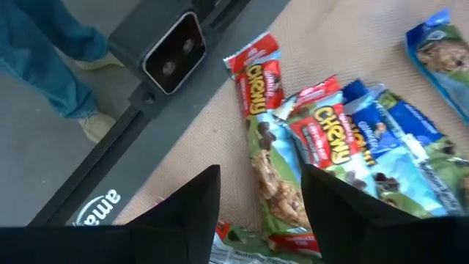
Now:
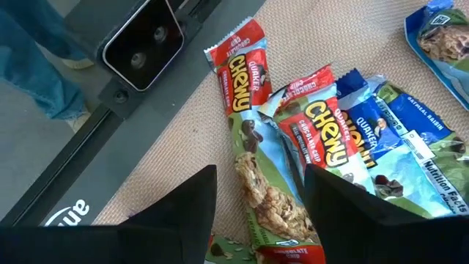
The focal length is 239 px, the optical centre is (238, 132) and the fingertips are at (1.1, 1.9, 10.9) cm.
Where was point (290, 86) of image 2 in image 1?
[301, 92]
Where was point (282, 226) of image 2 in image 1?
[292, 215]
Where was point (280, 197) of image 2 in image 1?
[291, 190]
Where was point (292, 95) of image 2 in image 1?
[303, 101]
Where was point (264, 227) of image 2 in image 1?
[276, 216]
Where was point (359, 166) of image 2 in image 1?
[361, 164]
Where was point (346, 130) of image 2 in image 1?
[350, 133]
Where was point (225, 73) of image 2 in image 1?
[243, 80]
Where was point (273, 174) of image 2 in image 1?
[285, 169]
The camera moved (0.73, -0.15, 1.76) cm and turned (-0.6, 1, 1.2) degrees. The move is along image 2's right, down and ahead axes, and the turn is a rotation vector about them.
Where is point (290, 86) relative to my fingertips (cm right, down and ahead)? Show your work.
In image 1: (301, 92)
Lens distortion: small
Corrected for the turn = (301, 92) rotated by (0.6, -1, -1.2) degrees = (296, 88)
Shift in x = 296 − 290 = 6 px, too small to triangulate
Estimated depth ≈ 12.3 cm
Right of the camera = (x − centre x) × depth / focal length = (290 − 238) × 12.3 / 239 = 2.7 cm
Down from the camera = (y − centre y) × depth / focal length = (86 − 132) × 12.3 / 239 = -2.4 cm
Offset = (right, down, depth) − fingertips = (2.7, -2.4, 12.3) − (1.1, 1.9, 10.9) = (1.6, -4.3, 1.4) cm
Between the fingers? no
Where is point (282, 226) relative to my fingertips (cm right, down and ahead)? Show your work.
In image 1: (292, 215)
Lens distortion: small
Corrected for the turn = (292, 215) rotated by (0.6, -1, -1.2) degrees = (289, 211)
Shift in y = 211 − 226 = -15 px
Pixels from centre = 211 − 132 = 79 px
Depth = (focal length × move down − pixels from centre × move ahead) / shift = (239 × (-0.15) − 79 × 1.76) / (-15) = (-35.85 − 139.04) / (-15) = -174.89 / (-15) = 11.7 cm
Right of the camera = (x − centre x) × depth / focal length = (282 − 238) × 11.7 / 239 = 2.2 cm
Down from the camera = (y − centre y) × depth / focal length = (226 − 132) × 11.7 / 239 = 4.6 cm
Offset = (right, down, depth) − fingertips = (2.2, 4.6, 11.7) − (1.1, 1.9, 10.9) = (1.1, 2.7, 0.8) cm
Between the fingers? no
